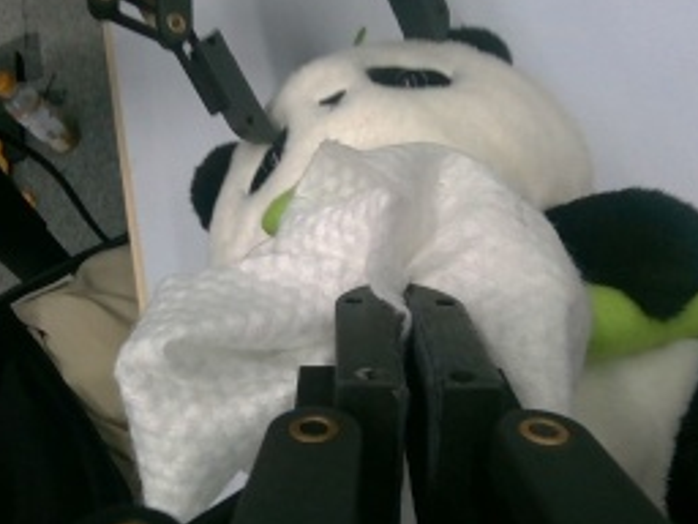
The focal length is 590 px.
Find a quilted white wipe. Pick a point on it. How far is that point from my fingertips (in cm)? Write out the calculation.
Where the fingertips would meet: at (381, 323), depth ≈ 11.2 cm
Quilted white wipe: at (402, 216), depth ≈ 13.1 cm
Forward = object depth − fingertip depth = 13.1 − 11.2 = 1.9 cm
Right of the fingertips ≈ 0.6 cm
Down from the fingertips ≈ -2.2 cm
Total distance = √(forward² + right² + down²) = √(1.9² + 0.6² + (-2.2)²) = 3.0 cm
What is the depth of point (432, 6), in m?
0.213
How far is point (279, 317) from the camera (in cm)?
12.1
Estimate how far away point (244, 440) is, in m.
0.117
